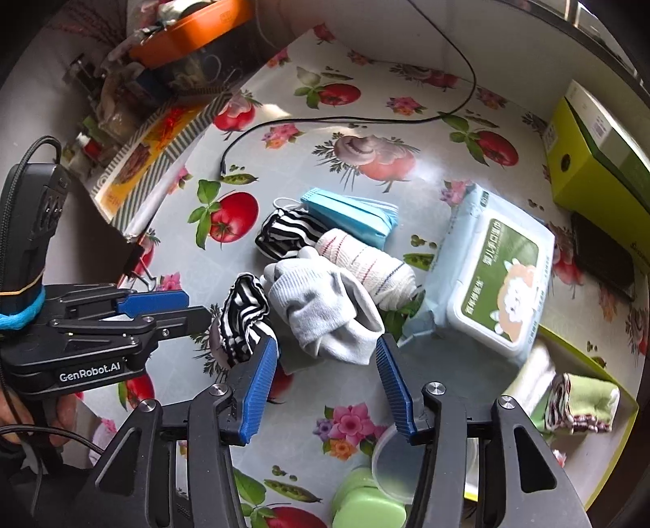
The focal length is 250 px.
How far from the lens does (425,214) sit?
0.23 m

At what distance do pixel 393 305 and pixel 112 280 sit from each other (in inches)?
15.82

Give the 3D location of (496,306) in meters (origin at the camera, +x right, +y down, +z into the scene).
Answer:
(0.108, 0.019, 0.130)

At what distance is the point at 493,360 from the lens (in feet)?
0.42

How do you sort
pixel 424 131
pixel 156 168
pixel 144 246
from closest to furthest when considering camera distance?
pixel 424 131, pixel 144 246, pixel 156 168

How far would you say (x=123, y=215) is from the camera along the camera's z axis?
30.4 centimetres

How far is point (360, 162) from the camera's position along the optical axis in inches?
10.29

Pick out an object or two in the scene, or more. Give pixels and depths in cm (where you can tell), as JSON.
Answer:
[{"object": "grey sock", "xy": [325, 313], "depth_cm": 14.5}, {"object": "clear round lid", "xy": [394, 455]}, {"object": "rolled white cloth", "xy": [366, 264], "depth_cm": 17.9}, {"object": "green case", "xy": [366, 508]}, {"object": "black-and-white striped sock", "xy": [244, 317], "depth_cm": 17.3}, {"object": "wipes pack", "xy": [496, 284], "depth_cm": 13.4}]

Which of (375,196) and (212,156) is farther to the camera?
(212,156)

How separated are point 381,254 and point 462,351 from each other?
0.09 m

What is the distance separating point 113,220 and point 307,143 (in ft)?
1.09

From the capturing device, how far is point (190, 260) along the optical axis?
0.866 feet

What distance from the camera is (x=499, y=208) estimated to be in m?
0.16

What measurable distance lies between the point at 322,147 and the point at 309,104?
0.11 metres

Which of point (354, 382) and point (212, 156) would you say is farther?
point (212, 156)

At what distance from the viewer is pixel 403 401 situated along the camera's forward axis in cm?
7.5

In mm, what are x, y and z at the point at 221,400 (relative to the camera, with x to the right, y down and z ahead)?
(-34, 42, 71)

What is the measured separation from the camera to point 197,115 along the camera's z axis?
328 millimetres
